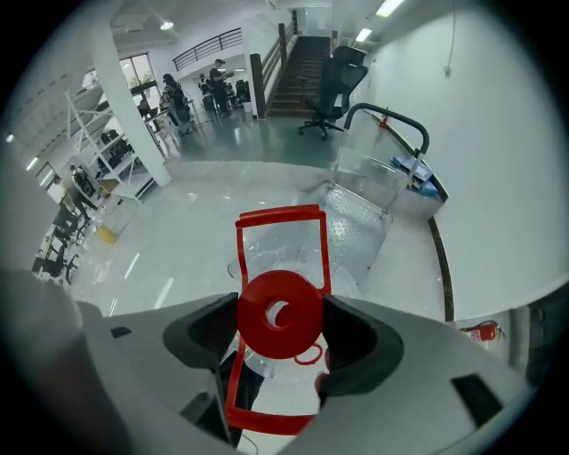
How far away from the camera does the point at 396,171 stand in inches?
25.48

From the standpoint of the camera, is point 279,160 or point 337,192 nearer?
point 337,192

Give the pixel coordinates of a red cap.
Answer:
(278,313)

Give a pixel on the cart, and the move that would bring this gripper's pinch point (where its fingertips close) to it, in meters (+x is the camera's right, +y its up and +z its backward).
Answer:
[360, 218], offset (0.550, 0.137, -0.781)

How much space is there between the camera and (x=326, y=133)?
1424mm

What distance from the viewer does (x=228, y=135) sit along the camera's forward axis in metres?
1.788

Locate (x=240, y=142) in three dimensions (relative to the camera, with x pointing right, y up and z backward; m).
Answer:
(-0.578, 1.147, -1.543)

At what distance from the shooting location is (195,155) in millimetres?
1484

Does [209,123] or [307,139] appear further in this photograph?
[209,123]

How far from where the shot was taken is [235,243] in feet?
3.408

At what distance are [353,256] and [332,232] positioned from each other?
0.640 ft

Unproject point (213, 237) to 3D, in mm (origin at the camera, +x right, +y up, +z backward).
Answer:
(-608, -68, -1081)

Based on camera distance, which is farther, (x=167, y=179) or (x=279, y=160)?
(x=167, y=179)

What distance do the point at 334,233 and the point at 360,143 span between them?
1.462m

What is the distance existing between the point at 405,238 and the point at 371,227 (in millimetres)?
537

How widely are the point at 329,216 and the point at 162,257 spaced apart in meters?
1.487

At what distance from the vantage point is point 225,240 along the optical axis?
106.1 centimetres

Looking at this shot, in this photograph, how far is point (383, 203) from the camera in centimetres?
108.9

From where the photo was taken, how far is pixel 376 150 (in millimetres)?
1340
